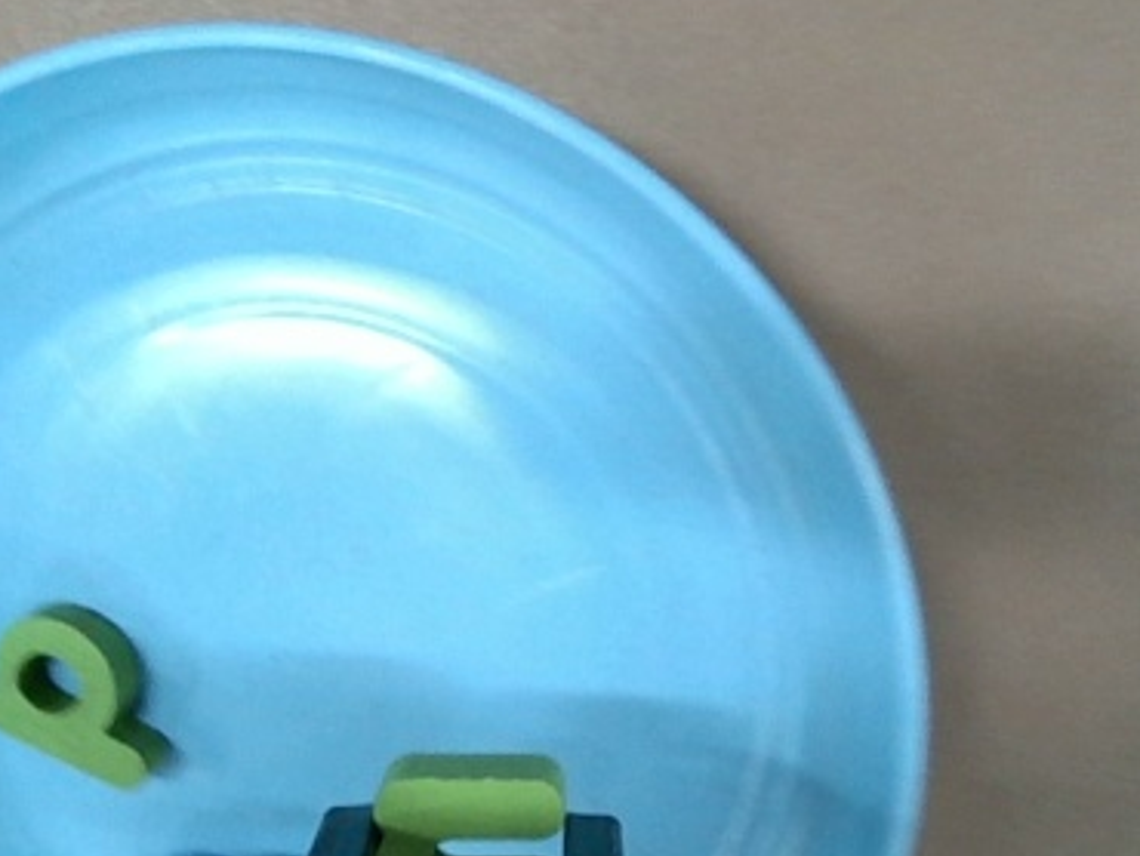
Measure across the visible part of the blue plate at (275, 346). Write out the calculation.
Real size ≈ 13.3 cm
Opposite edges: (261, 30), (300, 848)
Apparent size = √((300 - 261)² + (848 - 30)²) = 819 px
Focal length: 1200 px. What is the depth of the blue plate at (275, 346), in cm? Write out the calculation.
Depth = focal length × real size / apparent size = 1200 × 13.3 / 819 = 19.5 cm
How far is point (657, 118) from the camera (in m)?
0.183
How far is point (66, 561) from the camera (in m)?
0.204
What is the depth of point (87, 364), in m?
0.196
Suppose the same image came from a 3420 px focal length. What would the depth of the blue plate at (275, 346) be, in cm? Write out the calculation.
Depth = focal length × real size / apparent size = 3420 × 13.3 / 819 = 55.5 cm
